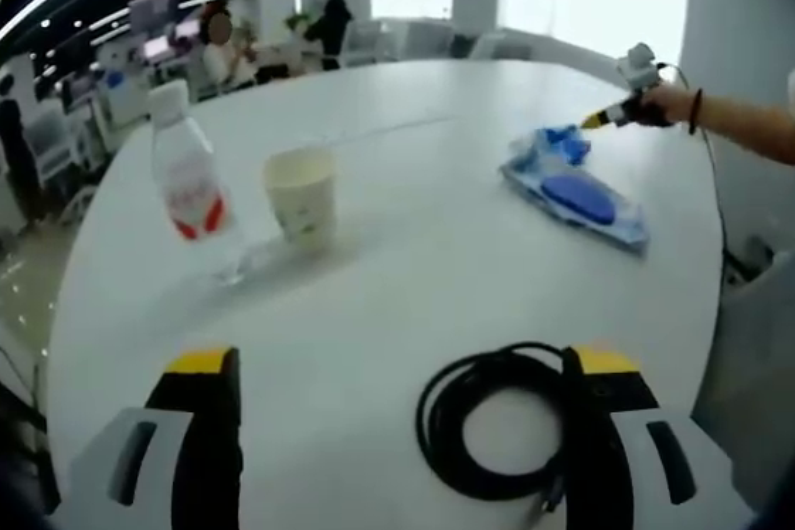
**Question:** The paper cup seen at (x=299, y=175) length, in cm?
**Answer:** 8.9 centimetres

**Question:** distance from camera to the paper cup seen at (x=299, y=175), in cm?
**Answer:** 25.3 centimetres

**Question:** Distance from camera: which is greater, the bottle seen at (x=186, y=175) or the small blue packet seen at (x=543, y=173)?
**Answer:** The small blue packet

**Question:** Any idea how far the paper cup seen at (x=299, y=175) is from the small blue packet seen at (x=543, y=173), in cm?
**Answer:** 31.4 centimetres

